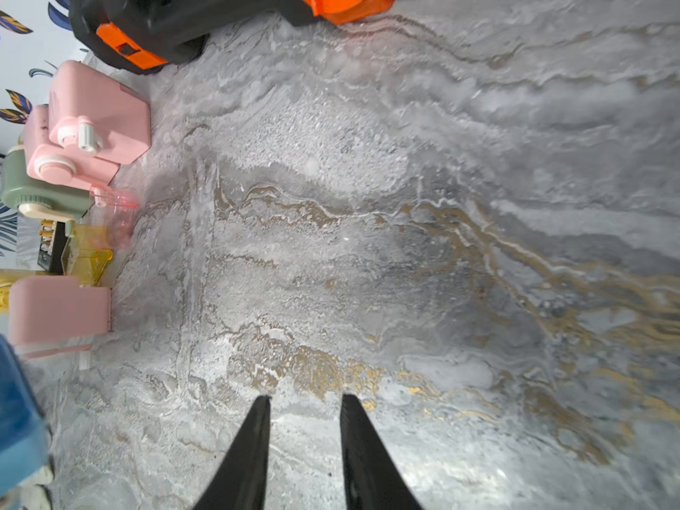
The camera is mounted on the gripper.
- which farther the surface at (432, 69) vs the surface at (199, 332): The surface at (199, 332).
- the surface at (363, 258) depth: 17 centimeters.
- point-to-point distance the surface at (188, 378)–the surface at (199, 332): 4 centimeters.
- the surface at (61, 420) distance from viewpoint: 35 centimeters.
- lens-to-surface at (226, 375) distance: 21 centimeters.
